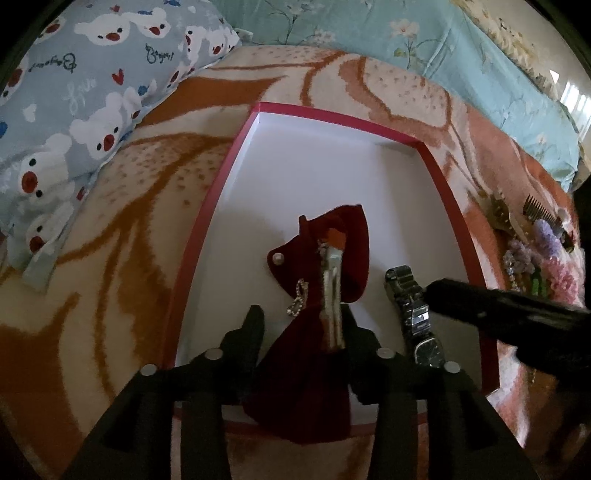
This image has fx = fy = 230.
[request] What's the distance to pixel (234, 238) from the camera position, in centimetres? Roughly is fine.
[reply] 16 cm or so.
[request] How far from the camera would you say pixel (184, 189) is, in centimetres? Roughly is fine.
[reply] Its depth is about 19 cm.
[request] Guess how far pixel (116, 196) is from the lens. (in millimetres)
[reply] Its depth is about 173 mm.
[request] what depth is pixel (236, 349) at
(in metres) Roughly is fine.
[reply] Depth: 0.08 m.
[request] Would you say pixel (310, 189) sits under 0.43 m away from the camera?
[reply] Yes.
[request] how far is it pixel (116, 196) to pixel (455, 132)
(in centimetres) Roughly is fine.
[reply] Approximately 58 cm.
